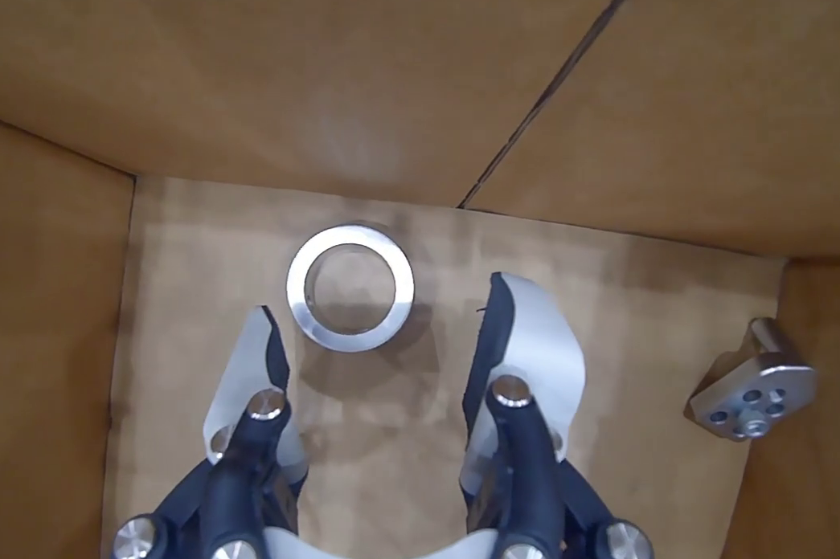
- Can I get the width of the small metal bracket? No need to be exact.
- 3 cm
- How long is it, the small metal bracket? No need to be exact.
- 5 cm
